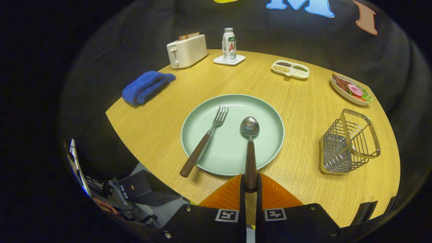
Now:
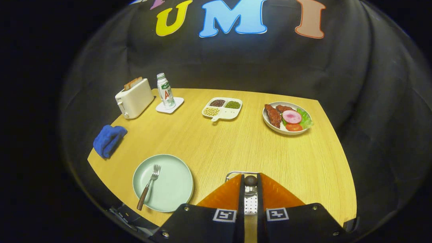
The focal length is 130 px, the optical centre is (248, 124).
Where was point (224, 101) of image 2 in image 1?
[290, 64]
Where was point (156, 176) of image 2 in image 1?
[220, 122]
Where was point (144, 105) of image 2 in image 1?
[197, 57]
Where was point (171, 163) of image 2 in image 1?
[247, 105]
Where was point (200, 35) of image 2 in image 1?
[268, 6]
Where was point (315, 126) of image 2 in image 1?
[372, 104]
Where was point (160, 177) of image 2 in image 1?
[226, 123]
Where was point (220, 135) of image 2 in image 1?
[295, 89]
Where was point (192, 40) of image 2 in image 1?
[257, 9]
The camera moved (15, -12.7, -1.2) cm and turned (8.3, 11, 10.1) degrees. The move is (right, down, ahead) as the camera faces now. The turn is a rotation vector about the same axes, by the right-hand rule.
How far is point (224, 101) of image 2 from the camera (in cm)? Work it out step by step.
In image 1: (290, 64)
Lens distortion: too large to triangulate
Estimated depth ≈ 57.3 cm
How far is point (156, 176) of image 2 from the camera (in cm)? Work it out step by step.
In image 1: (220, 122)
Lens distortion: too large to triangulate
Estimated depth ≈ 27.0 cm
